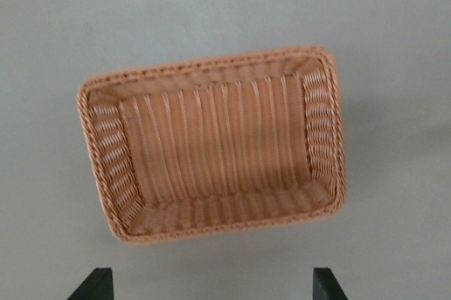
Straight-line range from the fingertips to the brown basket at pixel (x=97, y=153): 34 cm.
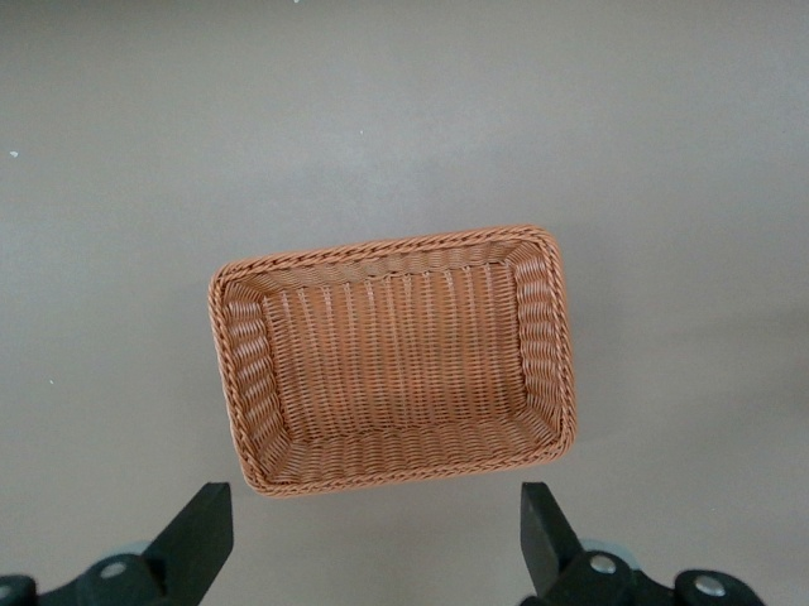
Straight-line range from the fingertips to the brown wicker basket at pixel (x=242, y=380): 36 cm.
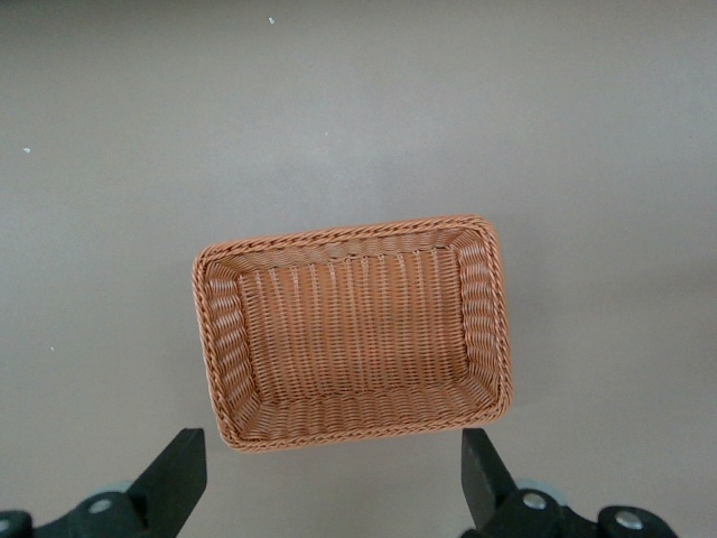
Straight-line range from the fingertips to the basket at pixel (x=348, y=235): 33 cm.
